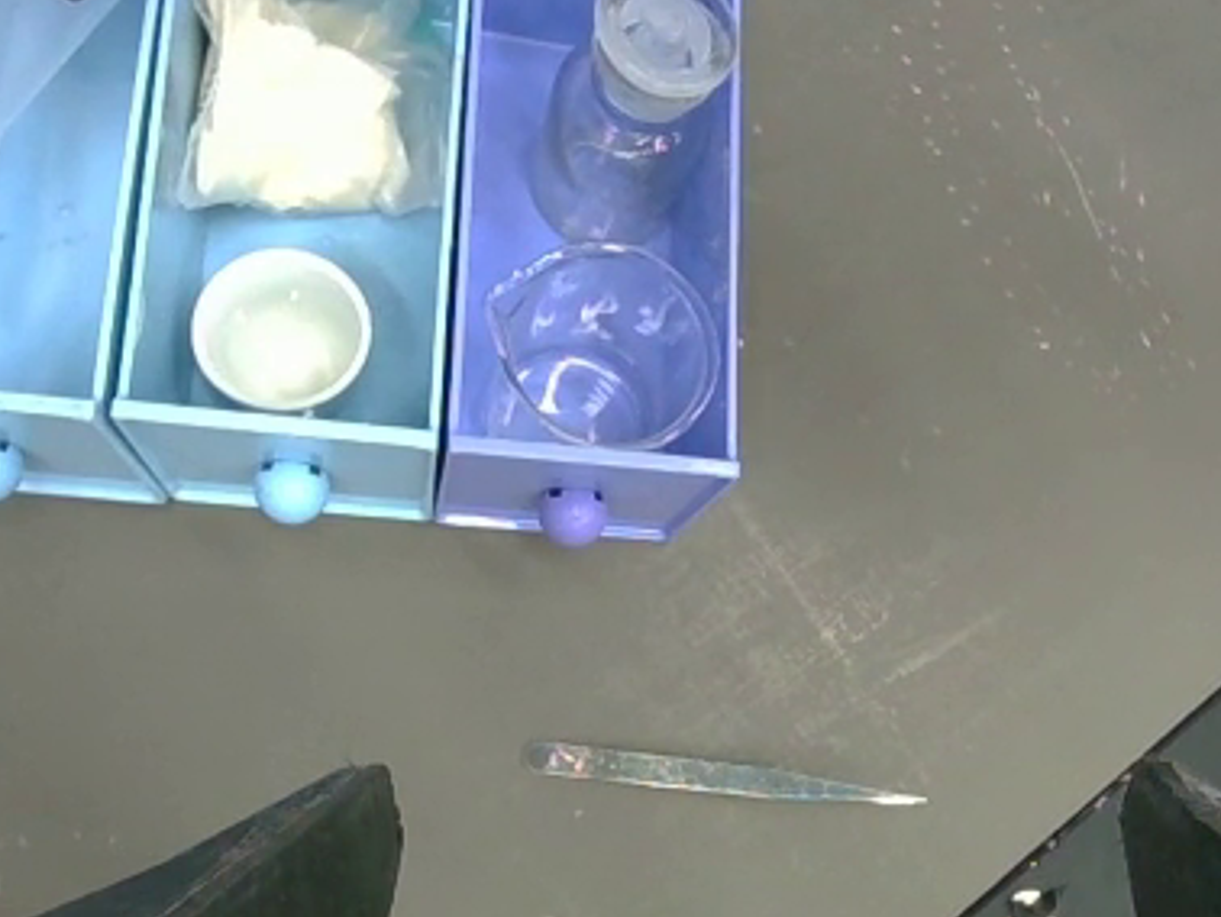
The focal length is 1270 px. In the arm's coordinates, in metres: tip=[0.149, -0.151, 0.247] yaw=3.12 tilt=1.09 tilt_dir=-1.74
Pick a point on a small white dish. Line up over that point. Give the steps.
Small white dish: pixel (282, 324)
Going straight down, the gripper lands at: (553, 855)
Gap right in the image ≈ -0.081 m
Gap up in the image ≈ 0.140 m
Image right, in the arm's axes = (cos(yaw), sin(yaw)) = (cos(3.12), sin(3.12)) = (-1.000, 0.022)
Image up, in the arm's axes = (-sin(yaw), cos(yaw)) = (-0.022, -1.000)
Move = gap right · image right + gap up · image up = -0.081 · (-1.000, 0.022) + 0.140 · (-0.022, -1.000) = (0.078, -0.142) m
New position = tip + move = (0.149, -0.151) + (0.078, -0.142) = (0.227, -0.293) m
Distance to move = √(0.078² + (-0.142)²) = 0.162 m
Lined up already (within 0.02 m)? 0.162 ≥ 0.02, so no
